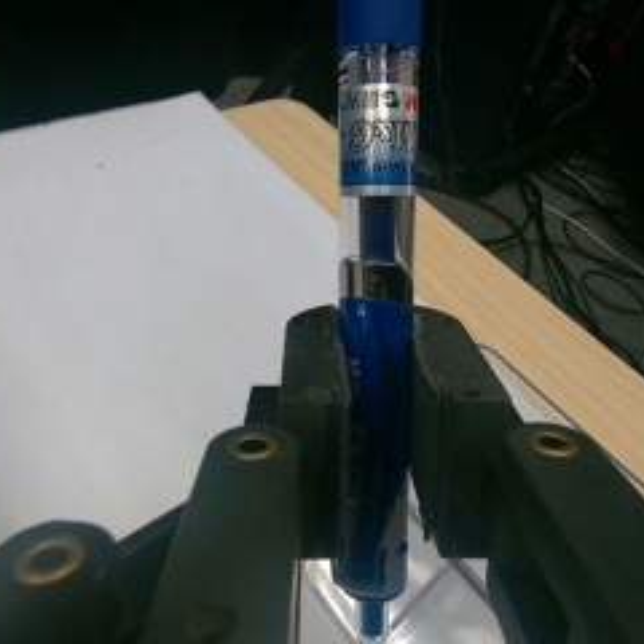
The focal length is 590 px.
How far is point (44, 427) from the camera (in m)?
0.25
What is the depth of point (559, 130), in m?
1.62
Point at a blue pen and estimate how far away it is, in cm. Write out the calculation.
Location: (368, 511)
Edges: (341, 318), (411, 319)
Size in the image = √((411 - 341)² + (319 - 318)²) = 70 px
Real size ≈ 1.1 cm
Depth = focal length · real size / size in the image = 590 · 1.1 / 70 = 9.3 cm
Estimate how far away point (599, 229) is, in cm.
156.3
